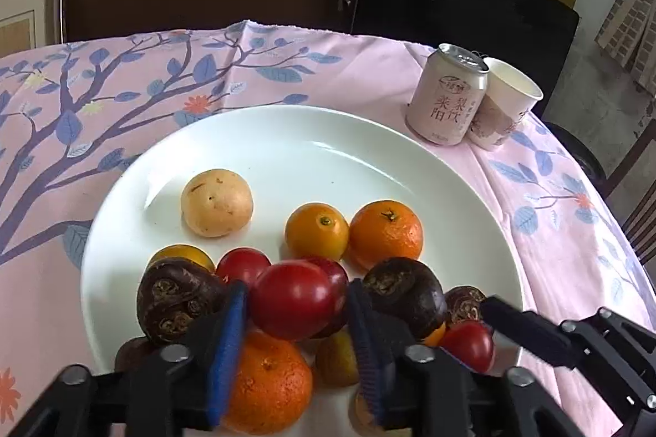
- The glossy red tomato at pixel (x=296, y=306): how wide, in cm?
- 3.1 centimeters.
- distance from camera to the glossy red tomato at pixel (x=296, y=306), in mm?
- 109 millimeters.
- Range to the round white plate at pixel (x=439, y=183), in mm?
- 241 millimeters.
